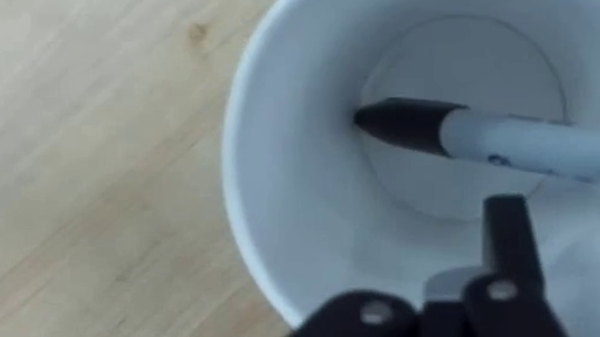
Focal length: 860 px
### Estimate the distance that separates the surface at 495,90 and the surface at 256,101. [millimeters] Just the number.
107

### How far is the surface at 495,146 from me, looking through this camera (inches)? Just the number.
7.1

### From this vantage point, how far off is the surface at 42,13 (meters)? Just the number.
0.278

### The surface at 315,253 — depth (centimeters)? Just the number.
18.4

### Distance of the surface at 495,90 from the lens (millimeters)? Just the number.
250

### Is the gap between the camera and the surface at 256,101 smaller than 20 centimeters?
yep

